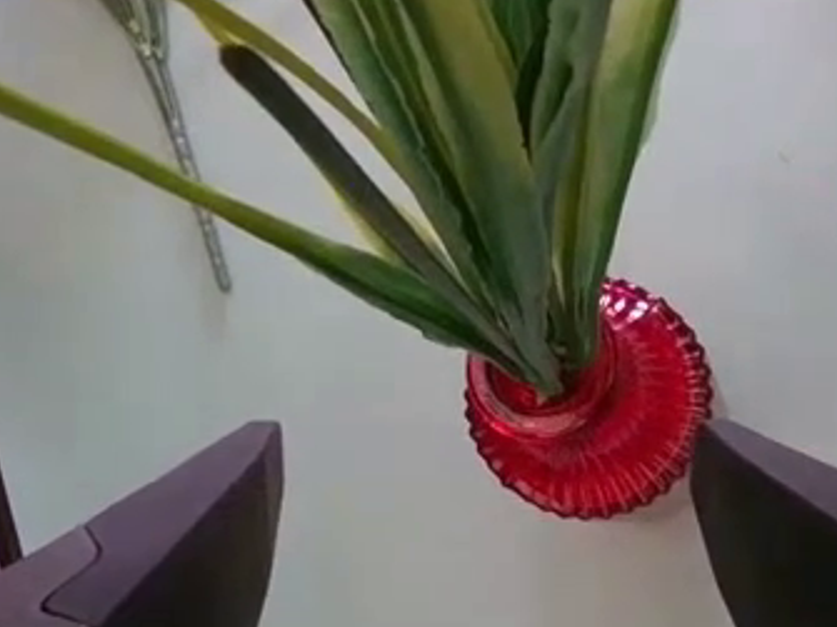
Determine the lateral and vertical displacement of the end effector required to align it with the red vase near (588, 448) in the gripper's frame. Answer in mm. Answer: right 22 millimetres, then down 28 millimetres
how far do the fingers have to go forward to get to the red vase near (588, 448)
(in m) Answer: 0.054 metres
